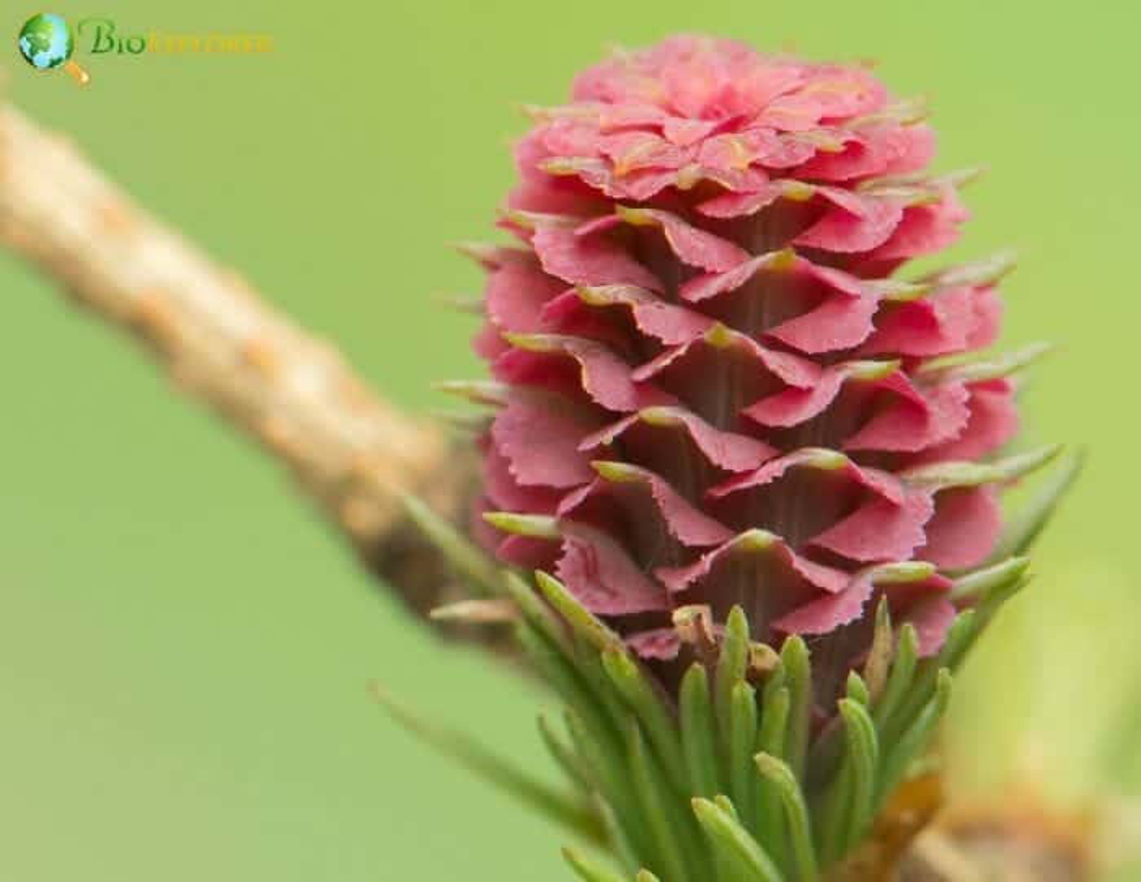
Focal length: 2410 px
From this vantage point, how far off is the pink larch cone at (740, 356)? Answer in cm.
5.4
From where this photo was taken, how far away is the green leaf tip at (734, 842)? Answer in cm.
5.4
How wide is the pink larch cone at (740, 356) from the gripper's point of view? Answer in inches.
0.5
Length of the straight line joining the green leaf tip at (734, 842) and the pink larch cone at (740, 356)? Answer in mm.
11
